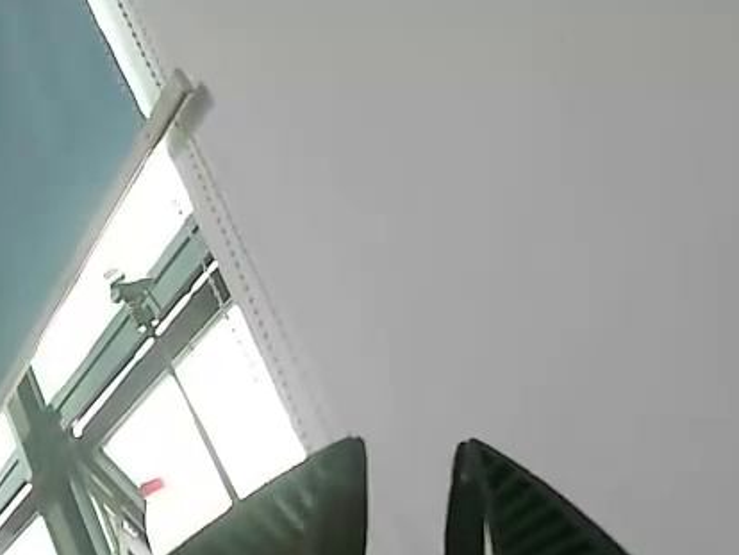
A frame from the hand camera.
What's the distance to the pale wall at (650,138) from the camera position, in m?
The camera is 0.486 metres from the pale wall at (650,138).

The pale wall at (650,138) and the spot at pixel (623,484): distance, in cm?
Approximately 23.0 centimetres.

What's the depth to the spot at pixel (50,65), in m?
Its depth is about 1.343 metres.

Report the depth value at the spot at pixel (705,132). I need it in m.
About 0.460 metres from the camera.

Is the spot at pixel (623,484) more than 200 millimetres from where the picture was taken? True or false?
True.

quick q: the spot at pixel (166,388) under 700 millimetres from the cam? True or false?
False.

